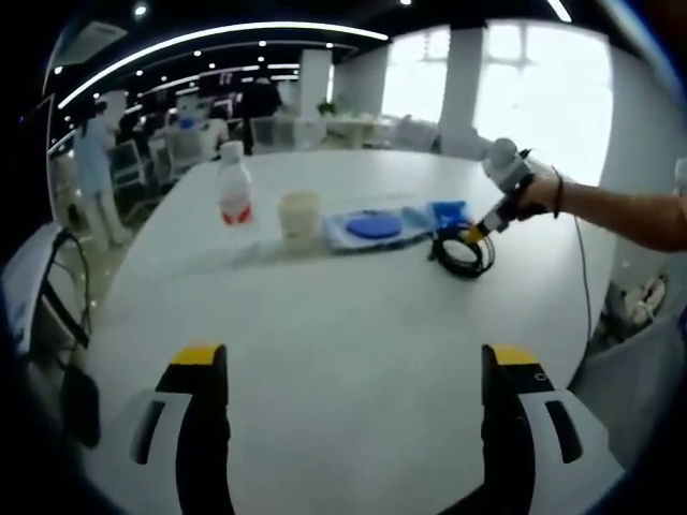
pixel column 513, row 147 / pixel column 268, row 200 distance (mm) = 511
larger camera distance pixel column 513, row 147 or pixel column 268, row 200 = pixel column 268, row 200
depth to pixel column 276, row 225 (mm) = 415
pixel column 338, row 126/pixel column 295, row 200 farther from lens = pixel column 338, row 126
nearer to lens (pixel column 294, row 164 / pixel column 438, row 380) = pixel column 438, row 380
